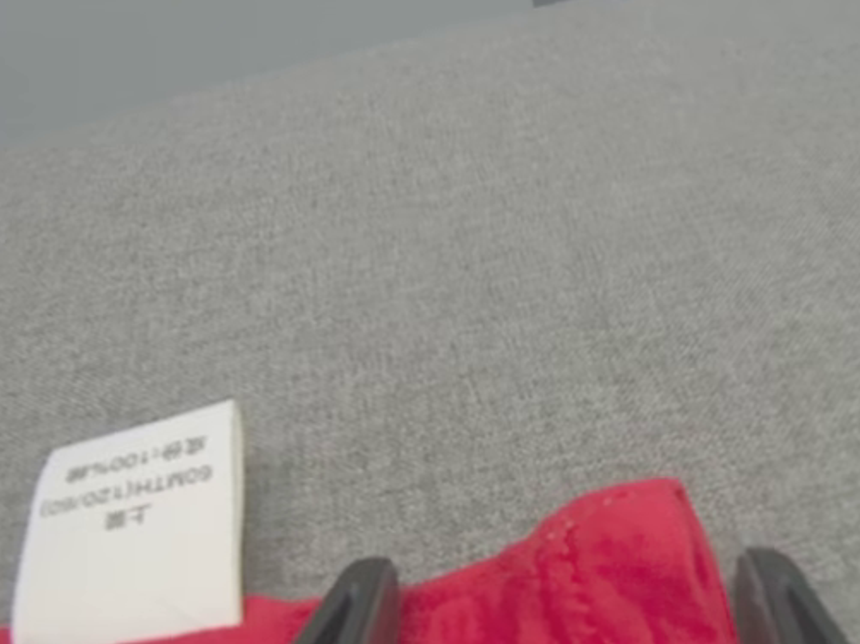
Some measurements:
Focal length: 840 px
How wide is the label from the gripper's point of view?
a. 2.7cm
b. 1.6cm
-> a
For this image, determine the depth of the label.
a. 16.9cm
b. 46.9cm
c. 28.2cm
d. 10.1cm
-> d
